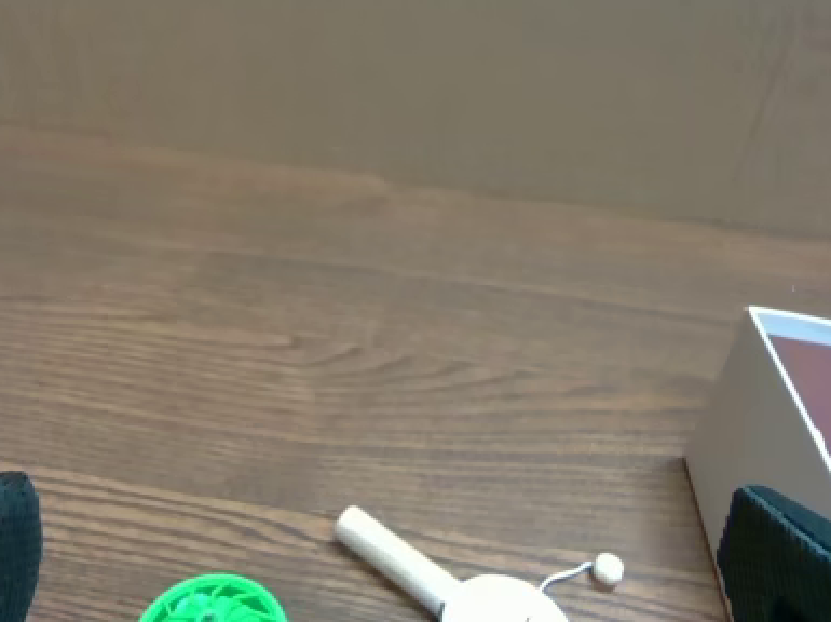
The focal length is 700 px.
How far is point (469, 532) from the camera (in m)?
0.301
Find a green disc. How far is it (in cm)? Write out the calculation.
Pixel: (219, 612)
Opposite edges: (147, 610), (281, 610)
Span in pixels = 281 - 147 = 134 px
Physical span ≈ 4.4 cm
Distance = focal length · physical span / span in pixels = 700 · 4.4 / 134 = 23.0 cm
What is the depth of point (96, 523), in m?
0.284
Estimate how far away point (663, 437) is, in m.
0.367
